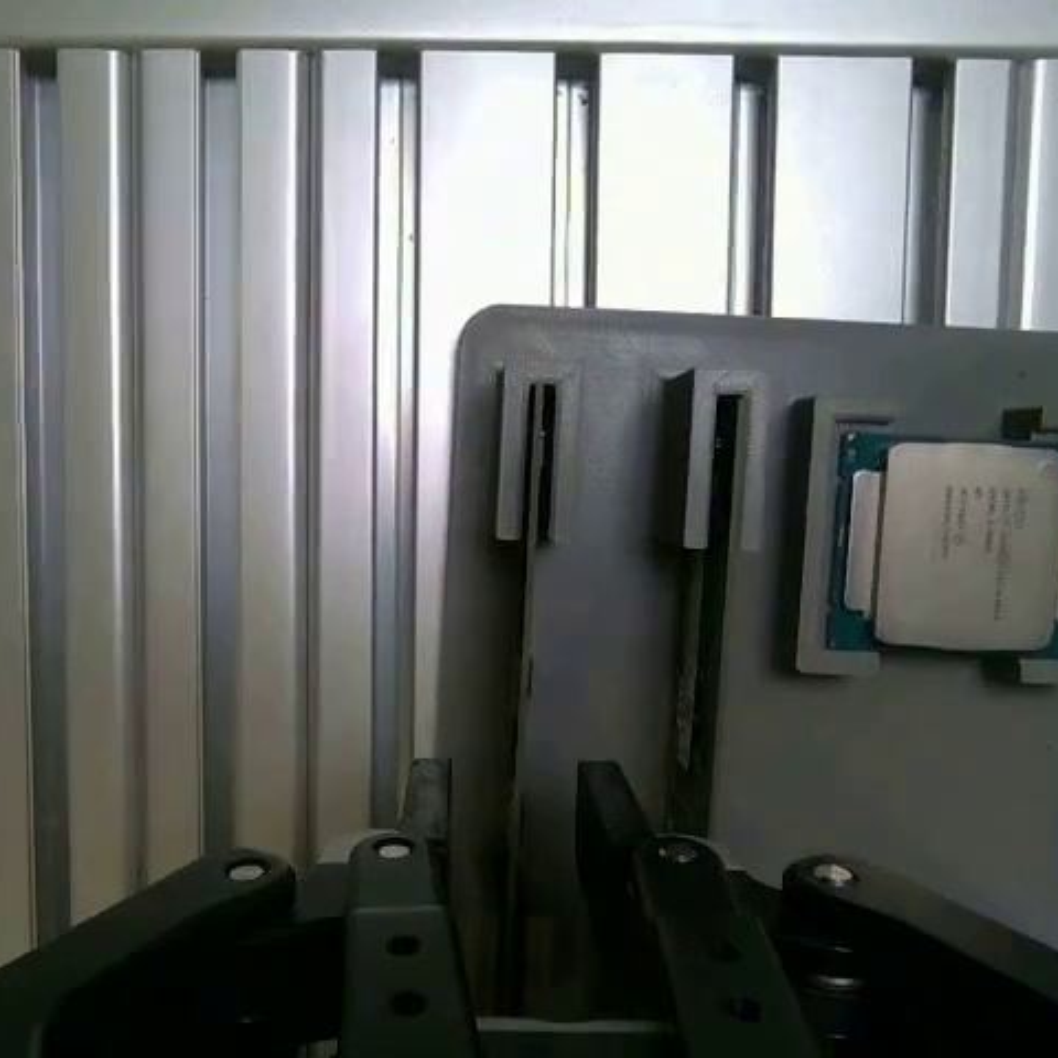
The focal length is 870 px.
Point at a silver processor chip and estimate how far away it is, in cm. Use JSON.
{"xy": [973, 512], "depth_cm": 17.5}
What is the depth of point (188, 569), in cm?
19.8
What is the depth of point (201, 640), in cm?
19.9
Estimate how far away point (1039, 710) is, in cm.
19.1
